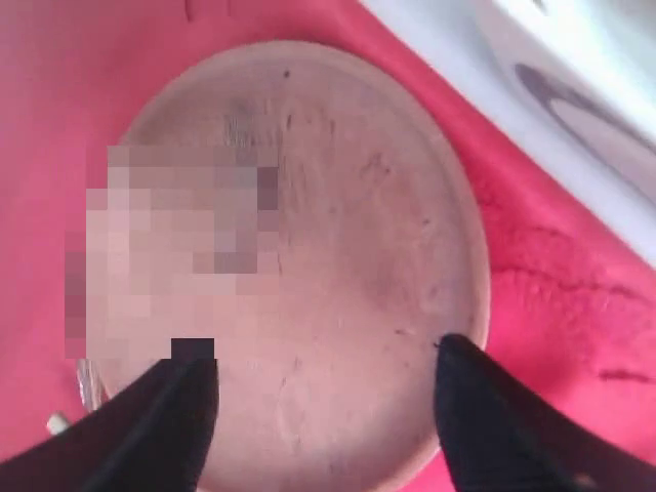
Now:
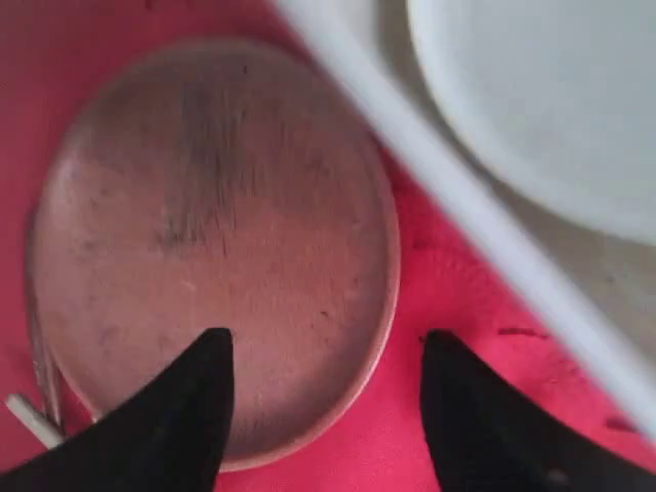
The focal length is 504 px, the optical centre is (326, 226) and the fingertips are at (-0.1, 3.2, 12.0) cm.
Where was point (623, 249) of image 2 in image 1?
out of view
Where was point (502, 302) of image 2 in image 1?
[606, 338]
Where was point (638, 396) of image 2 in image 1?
out of view
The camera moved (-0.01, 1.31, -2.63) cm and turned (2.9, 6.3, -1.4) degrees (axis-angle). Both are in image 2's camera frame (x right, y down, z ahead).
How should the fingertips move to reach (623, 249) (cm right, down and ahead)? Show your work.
Match in image 1: out of view, so can't triangulate
Estimated depth ~ 14.6 cm
Right of the camera = (x - centre x) * depth / focal length = (623 - 326) * 14.6 / 504 = 8.6 cm
Down from the camera = (y - centre y) * depth / focal length = (249 - 226) * 14.6 / 504 = 0.7 cm
From the fingertips = (right, down, depth) - fingertips = (8.6, 0.7, 14.6) - (-0.1, 3.2, 12.0) = (8.7, -2.5, 2.6) cm
Would closing now pinch that exact spot? no
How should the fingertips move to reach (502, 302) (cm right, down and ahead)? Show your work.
Match in image 1: (606, 338)
Lens distortion: small
With the camera's turn undone = (606, 338) rotated by (-2.9, -6.3, 1.4) degrees = (537, 364)
Parallax in y = 364 - 302 = 62 px
Pixels from centre = 364 - 226 = 138 px
Depth = (focal length * move down - pixels from centre * move ahead) / parallax = (504 * 1.31 - 138 * (-2.63)) / 62 = (660.24 - (-362.94)) / 62 = 1023.18 / 62 = 16.5 cm
Right of the camera = (x - centre x) * depth / focal length = (502 - 326) * 16.5 / 504 = 5.8 cm
Down from the camera = (y - centre y) * depth / focal length = (302 - 226) * 16.5 / 504 = 2.5 cm
From the fingertips = (right, down, depth) - fingertips = (5.8, 2.5, 16.5) - (-0.1, 3.2, 12.0) = (5.9, -0.7, 4.5) cm
Would closing now pinch that exact spot? no
